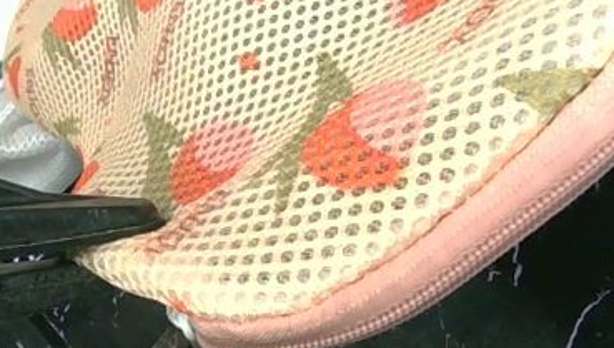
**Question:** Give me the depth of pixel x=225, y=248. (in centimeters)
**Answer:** around 11.9 centimeters

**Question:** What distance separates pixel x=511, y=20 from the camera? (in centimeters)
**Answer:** around 11.8 centimeters

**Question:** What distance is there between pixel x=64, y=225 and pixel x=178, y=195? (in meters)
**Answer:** around 0.029 meters

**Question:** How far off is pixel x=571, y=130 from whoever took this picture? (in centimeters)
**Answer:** around 10.3 centimeters

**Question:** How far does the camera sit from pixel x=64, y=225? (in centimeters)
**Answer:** around 13.1 centimeters

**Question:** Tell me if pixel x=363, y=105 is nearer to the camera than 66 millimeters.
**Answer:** no

